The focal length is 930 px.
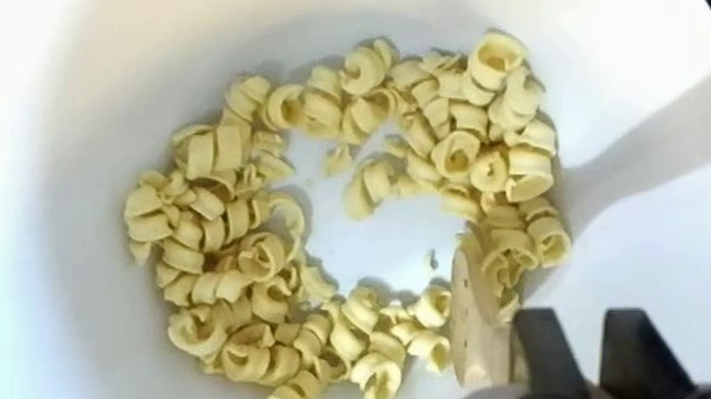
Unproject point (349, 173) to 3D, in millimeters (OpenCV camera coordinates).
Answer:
(-2, -11, 422)

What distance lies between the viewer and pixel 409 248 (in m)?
0.423

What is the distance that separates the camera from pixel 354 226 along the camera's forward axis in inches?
16.76

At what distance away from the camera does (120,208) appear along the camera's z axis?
39.4cm

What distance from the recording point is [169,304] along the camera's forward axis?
41.4 cm

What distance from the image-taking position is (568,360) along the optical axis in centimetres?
14.2

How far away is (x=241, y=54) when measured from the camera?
0.392m

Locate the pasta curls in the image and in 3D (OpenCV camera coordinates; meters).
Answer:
(217, 275), at (-0.060, 0.034, 0.410)

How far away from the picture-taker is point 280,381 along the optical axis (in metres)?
0.426

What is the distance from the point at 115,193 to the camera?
1.276 ft

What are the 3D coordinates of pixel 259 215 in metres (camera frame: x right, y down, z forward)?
(-0.042, 0.008, 0.416)
